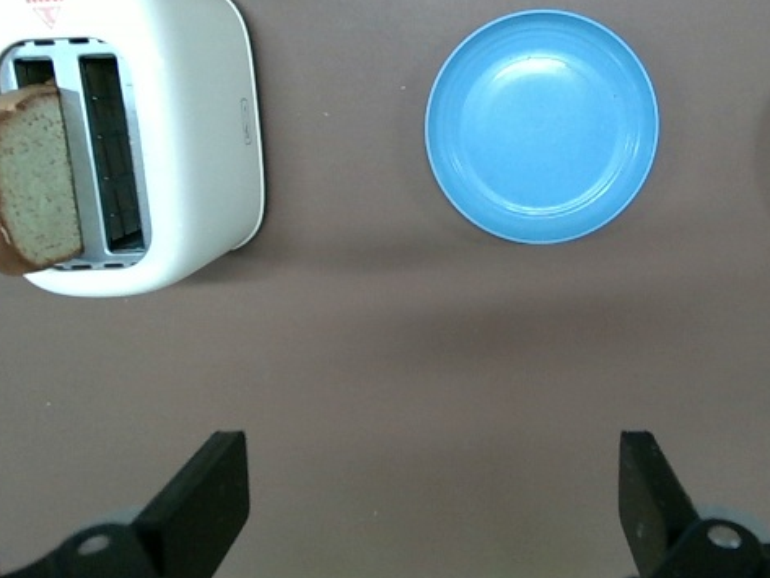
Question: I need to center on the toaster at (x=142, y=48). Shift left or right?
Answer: left

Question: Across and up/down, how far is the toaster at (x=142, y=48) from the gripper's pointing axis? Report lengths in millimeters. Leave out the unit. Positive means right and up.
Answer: [-201, +141]

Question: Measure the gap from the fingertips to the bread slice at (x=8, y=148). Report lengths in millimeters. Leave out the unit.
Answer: 331

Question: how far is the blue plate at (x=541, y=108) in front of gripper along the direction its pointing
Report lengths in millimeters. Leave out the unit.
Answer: 400

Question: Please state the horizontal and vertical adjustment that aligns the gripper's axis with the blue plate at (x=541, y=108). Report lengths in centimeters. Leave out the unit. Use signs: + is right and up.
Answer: [+6.7, +11.3]

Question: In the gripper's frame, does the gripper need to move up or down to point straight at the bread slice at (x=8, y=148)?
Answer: up

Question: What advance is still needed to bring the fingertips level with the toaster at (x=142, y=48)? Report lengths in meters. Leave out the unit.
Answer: 0.246

